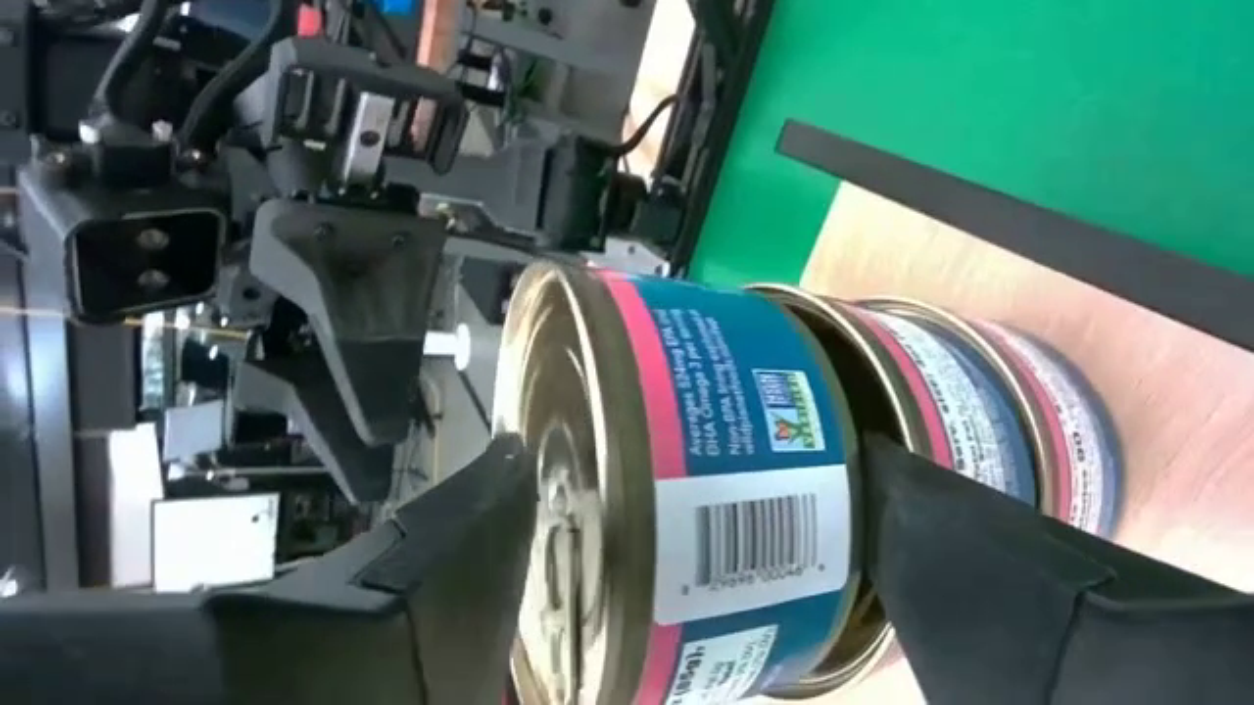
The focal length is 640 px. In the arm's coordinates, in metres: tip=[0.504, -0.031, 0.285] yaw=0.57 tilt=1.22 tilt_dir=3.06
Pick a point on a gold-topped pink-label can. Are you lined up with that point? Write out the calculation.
Gold-topped pink-label can: pixel (686, 470)
Spot straight below the gripper: (691, 469)
Offset right in the image ≈ 0.018 m
Offset up in the image ≈ -0.002 m
Image right, in the arm's axes = (cos(yaw), sin(yaw)) = (cos(0.57), sin(0.57)) = (0.842, 0.540)
Image up, in the arm's axes = (-sin(yaw), cos(yaw)) = (-0.540, 0.842)
Move = offset right · image right + offset up · image up = 0.018 · (0.842, 0.540) + (-0.002) · (-0.540, 0.842) = (0.016, 0.008) m
Goal = tip + move = (0.504, -0.031) + (0.016, 0.008) = (0.520, -0.023) m
Distance to move = √(0.016² + 0.008²) = 0.018 m
Lined up (within 0.02 m)? 0.018 < 0.02, so yes
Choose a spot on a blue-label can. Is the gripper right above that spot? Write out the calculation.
Blue-label can: pixel (1000, 420)
Spot straight below the gripper: (691, 469)
Offset right in the image ≈ 0.017 m
Offset up in the image ≈ 0.010 m
Image right, in the arm's axes = (cos(yaw), sin(yaw)) = (cos(0.57), sin(0.57)) = (0.842, 0.540)
Image up, in the arm's axes = (-sin(yaw), cos(yaw)) = (-0.540, 0.842)
Move = offset right · image right + offset up · image up = 0.017 · (0.842, 0.540) + 0.010 · (-0.540, 0.842) = (0.009, 0.018) m
Goal = tip + move = (0.504, -0.031) + (0.009, 0.018) = (0.513, -0.013) m
Distance to move = √(0.009² + 0.018²) = 0.02012 m
Lined up (within 0.02 m)? 0.02012 ≥ 0.02, so no
